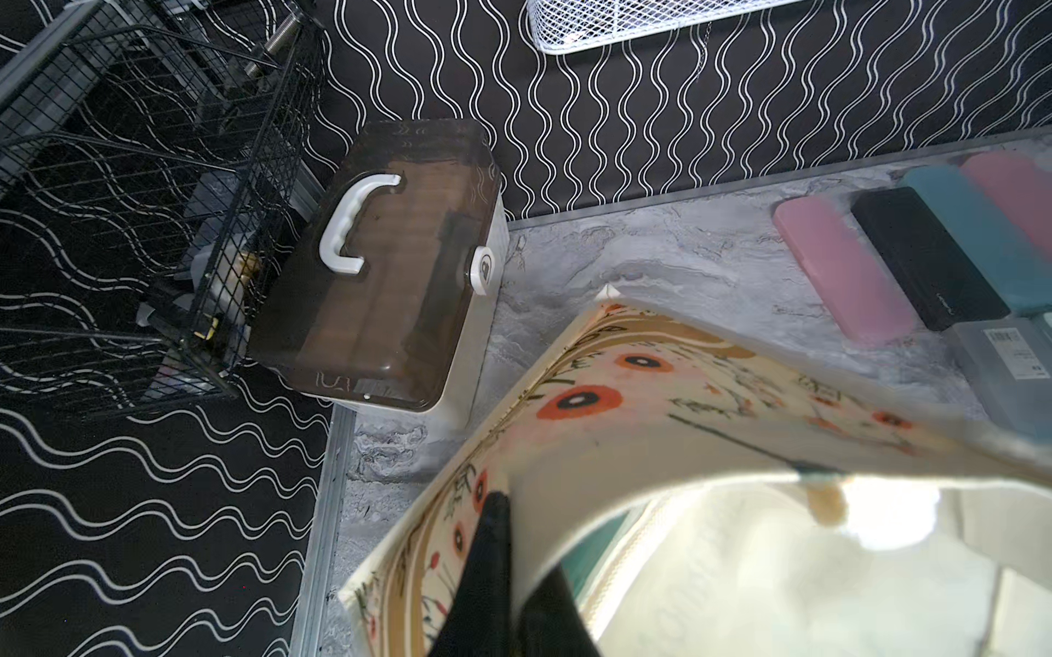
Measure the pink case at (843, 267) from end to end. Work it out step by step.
True span ≈ 22.5 cm
Edges: (798, 198), (890, 339)
Apparent span = √((890 − 798)² + (339 − 198)²) = 168 px
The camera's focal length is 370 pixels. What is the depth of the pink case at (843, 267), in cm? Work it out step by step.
Distance = focal length × true span ÷ apparent span = 370 × 22.5 ÷ 168 = 49.6 cm
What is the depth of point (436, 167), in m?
0.424
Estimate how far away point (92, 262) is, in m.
0.302
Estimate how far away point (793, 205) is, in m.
0.564
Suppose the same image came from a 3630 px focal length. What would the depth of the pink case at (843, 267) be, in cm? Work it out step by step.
Distance = focal length × true span ÷ apparent span = 3630 × 22.5 ÷ 168 = 486.2 cm
